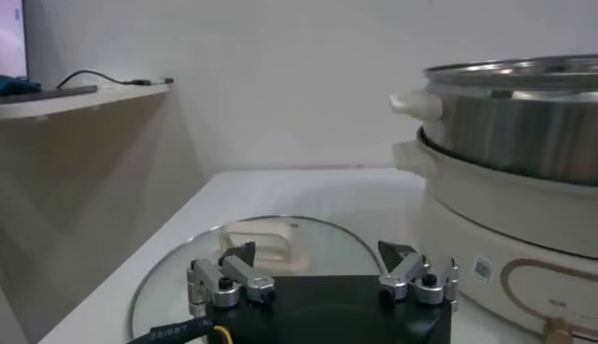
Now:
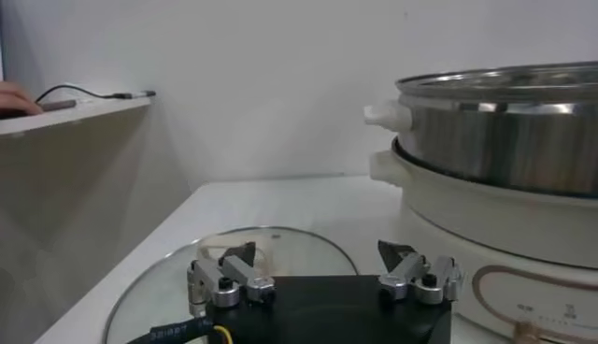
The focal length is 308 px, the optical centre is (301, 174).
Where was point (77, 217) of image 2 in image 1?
[95, 202]
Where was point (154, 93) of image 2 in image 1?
[172, 81]
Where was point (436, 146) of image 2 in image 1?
[467, 135]
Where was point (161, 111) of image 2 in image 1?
[178, 99]
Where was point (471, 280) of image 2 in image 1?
[499, 275]
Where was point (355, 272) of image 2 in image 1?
[375, 264]
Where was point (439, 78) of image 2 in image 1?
[470, 68]
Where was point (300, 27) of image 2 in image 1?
[320, 14]
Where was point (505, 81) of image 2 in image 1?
[539, 71]
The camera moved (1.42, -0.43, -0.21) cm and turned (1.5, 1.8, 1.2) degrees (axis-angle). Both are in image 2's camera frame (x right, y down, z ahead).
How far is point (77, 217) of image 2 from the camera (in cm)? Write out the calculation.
In image 1: (95, 202)
Lens distortion: small
Corrected for the turn = (95, 202) rotated by (-1.5, -1.8, -1.2) degrees = (81, 215)
Parallax in x = 81 - 77 = 4 px, too small to triangulate
Depth: about 80.0 cm
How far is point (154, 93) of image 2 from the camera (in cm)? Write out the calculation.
In image 1: (172, 81)
Lens distortion: small
Corrected for the turn = (172, 81) rotated by (-1.5, -1.8, -1.2) degrees = (160, 91)
Parallax in x = 160 - 154 = 6 px, too small to triangulate
Depth: about 67.7 cm
